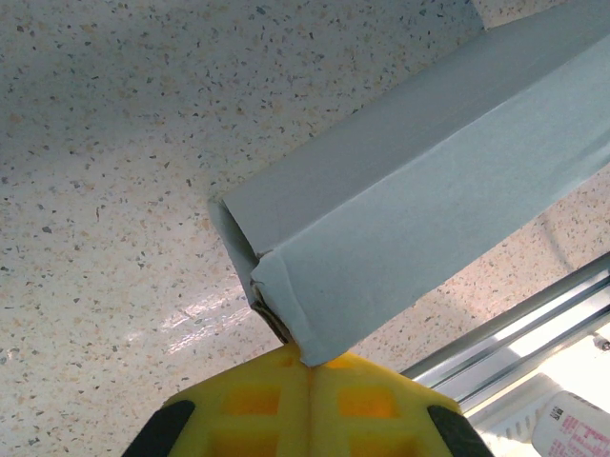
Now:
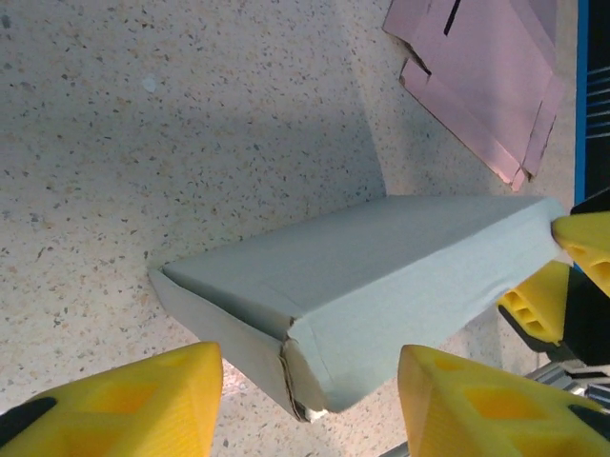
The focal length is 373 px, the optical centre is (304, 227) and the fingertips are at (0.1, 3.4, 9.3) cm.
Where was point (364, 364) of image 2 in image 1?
[361, 296]
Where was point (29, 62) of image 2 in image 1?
out of view
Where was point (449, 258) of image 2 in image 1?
[522, 108]
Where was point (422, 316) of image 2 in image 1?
[468, 209]
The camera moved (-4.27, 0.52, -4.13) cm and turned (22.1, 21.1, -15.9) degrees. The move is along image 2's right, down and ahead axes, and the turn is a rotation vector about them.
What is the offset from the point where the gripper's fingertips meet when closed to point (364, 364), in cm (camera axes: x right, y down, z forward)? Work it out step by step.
In image 1: (361, 296)
Lens distortion: small
Corrected for the turn = (361, 296) rotated by (-22.1, -21.1, 15.9) degrees = (171, 464)
Parallax in x = 171 - 364 = -193 px
Pixels from centre = 171 - 304 = -133 px
Depth = (focal length × move right - pixels from centre × move ahead) / parallax = (373 × (-4.27) - (-133) × (-4.13)) / (-193) = (-1592.71 - 549.29) / (-193) = -2142 / (-193) = 11.1 cm
Right of the camera = (x - centre x) × depth / focal length = (364 - 304) × 11.1 / 373 = 1.8 cm
Down from the camera = (y - centre y) × depth / focal length = (364 - 227) × 11.1 / 373 = 4.1 cm
From the fingertips = (right, down, depth) - fingertips = (1.8, 4.1, 11.1) - (0.1, 3.4, 9.3) = (1.7, 0.7, 1.8) cm
Between the fingers? maybe
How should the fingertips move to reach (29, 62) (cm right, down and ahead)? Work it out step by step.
In image 1: out of view, so can't triangulate
Depth ≈ 17.2 cm
Right of the camera ≈ -12.9 cm
Down from the camera ≈ -7.8 cm
From the fingertips = (right, down, depth) - fingertips = (-12.9, -7.8, 17.2) - (0.1, 3.4, 9.3) = (-13.0, -11.2, 7.9) cm
Between the fingers? no
